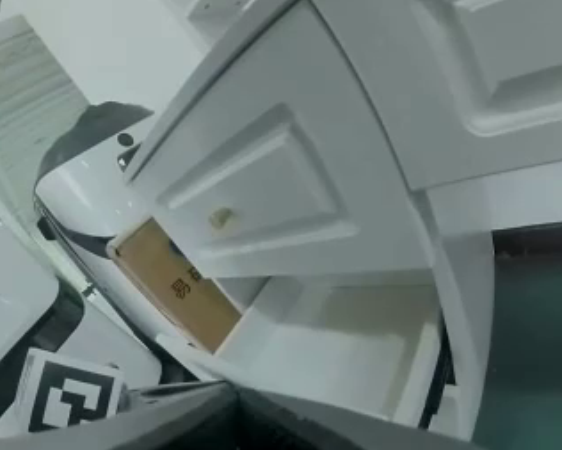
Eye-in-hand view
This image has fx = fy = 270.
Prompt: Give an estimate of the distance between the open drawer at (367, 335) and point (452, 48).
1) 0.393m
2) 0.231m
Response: 1)

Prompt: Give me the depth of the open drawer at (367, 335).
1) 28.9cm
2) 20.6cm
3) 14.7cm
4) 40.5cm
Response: 4)

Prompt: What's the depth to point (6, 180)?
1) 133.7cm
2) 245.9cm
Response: 2)

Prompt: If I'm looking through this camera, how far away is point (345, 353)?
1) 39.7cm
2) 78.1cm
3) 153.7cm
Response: 1)

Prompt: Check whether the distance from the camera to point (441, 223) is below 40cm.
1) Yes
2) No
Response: 1)

